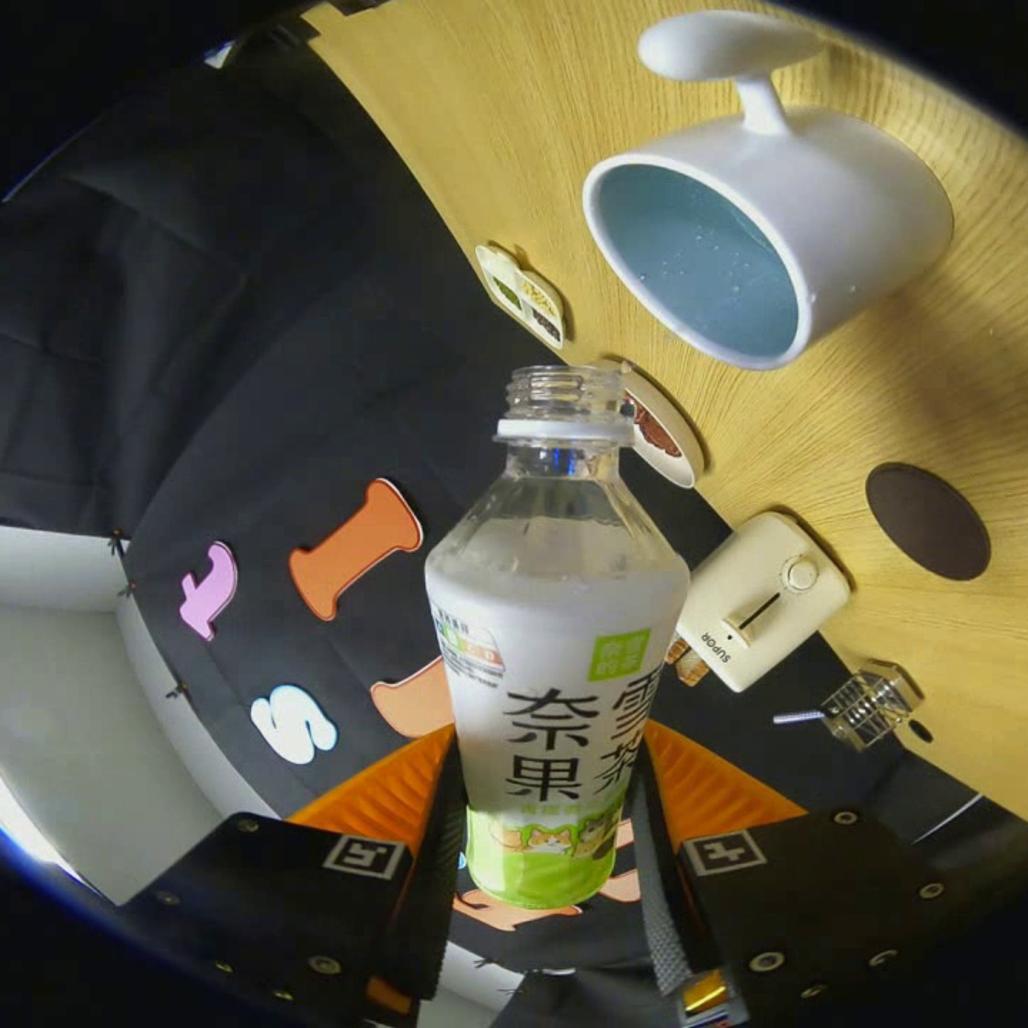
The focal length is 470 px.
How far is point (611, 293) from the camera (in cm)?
36.4
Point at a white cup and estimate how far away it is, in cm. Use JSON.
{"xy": [764, 229], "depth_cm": 6.3}
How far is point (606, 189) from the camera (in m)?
0.093
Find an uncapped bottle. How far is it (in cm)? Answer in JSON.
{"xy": [553, 628], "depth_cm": 8.3}
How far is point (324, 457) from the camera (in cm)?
85.1
